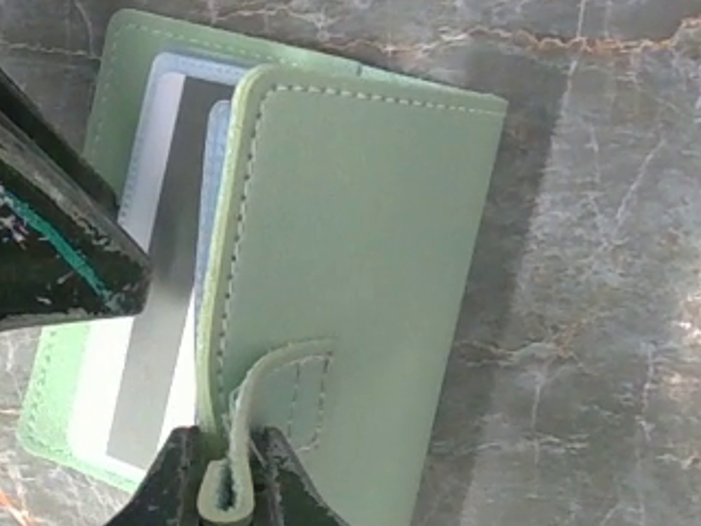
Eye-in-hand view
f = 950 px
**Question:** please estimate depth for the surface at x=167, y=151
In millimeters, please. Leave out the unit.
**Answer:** 201

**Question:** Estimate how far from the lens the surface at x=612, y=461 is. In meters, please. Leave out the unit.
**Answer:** 0.189

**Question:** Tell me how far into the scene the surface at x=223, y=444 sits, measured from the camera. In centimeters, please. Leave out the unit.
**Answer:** 13.2

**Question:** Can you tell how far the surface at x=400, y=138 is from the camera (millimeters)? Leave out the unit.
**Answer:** 165

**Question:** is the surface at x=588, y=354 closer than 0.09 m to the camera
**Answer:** no

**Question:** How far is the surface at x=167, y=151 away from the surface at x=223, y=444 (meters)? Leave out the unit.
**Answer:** 0.088

